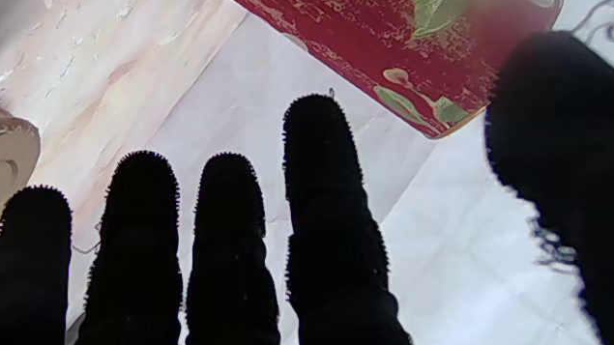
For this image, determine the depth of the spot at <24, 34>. approximately 17 cm
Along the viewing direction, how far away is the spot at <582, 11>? approximately 62 cm
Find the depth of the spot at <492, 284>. approximately 56 cm
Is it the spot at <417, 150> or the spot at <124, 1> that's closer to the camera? the spot at <124, 1>
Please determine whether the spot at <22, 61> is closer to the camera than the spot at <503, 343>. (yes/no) yes
